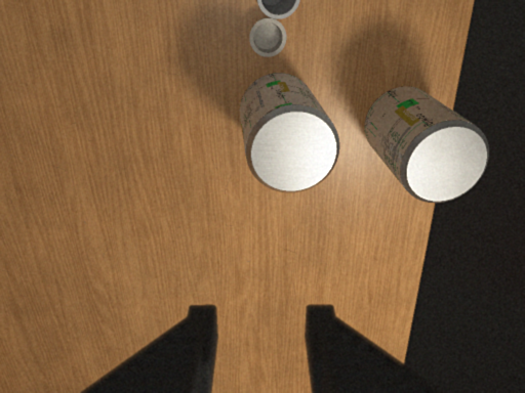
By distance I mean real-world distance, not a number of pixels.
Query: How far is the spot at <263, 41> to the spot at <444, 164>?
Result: 19.1 cm.
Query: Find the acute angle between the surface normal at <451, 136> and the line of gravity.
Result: 0°.
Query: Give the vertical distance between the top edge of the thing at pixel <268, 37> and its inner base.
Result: 1.1 cm.
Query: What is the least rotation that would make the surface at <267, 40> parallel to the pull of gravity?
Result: 90°.
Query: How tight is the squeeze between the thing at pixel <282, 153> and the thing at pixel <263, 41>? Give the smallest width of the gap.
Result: 1.8 cm.
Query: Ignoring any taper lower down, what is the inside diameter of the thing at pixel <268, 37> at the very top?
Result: 2.6 cm.
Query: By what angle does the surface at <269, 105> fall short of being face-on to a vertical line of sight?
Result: 90°.
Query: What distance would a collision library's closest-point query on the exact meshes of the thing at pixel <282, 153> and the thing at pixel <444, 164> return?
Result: 5.3 cm.
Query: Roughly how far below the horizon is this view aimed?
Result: 61°.
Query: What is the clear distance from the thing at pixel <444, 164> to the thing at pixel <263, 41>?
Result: 10.8 cm.
